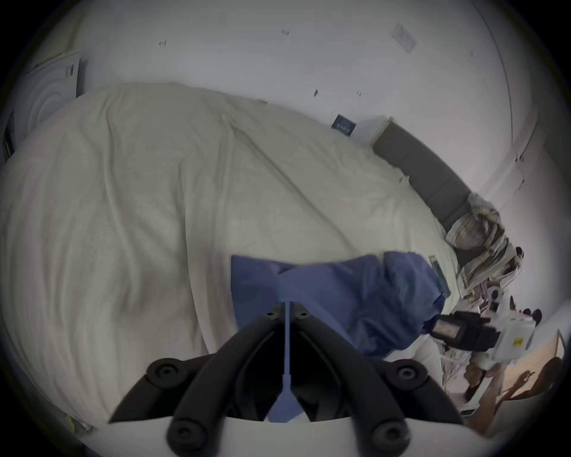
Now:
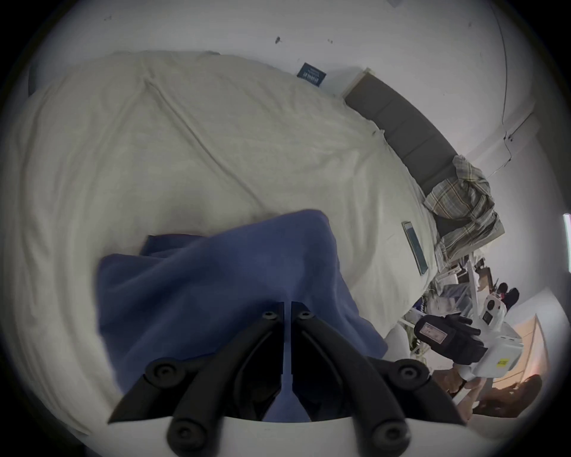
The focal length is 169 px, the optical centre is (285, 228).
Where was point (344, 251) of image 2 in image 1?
hidden
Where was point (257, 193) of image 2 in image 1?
[341, 233]
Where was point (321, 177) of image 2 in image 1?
[373, 222]
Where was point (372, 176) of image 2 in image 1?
[404, 220]
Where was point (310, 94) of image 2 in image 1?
[348, 146]
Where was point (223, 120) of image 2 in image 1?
[305, 175]
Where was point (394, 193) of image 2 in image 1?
[421, 232]
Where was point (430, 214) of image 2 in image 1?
[451, 248]
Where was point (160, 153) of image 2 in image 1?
[273, 195]
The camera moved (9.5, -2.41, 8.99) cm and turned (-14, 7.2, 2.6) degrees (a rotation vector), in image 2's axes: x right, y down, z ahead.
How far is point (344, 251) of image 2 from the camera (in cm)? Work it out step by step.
Match in image 1: hidden, so can't triangulate
Depth ≈ 24.1 cm
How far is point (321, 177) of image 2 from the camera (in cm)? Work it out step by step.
Match in image 1: (373, 222)
Lens distortion: too large to triangulate
Depth ≈ 28.7 cm
